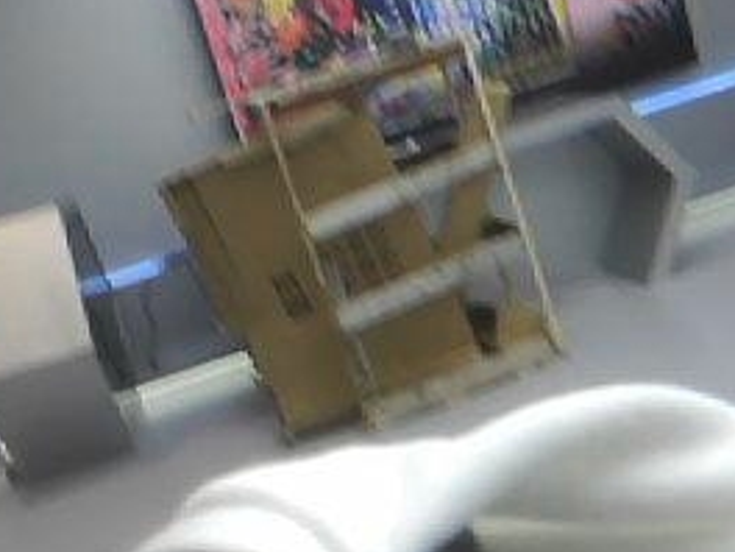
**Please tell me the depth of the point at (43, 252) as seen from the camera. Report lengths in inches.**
195.0

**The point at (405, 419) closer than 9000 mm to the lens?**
Yes

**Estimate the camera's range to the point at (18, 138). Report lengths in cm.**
551.1

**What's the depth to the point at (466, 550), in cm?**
10.3

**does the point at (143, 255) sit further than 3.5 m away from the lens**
Yes

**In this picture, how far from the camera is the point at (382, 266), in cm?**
459.5

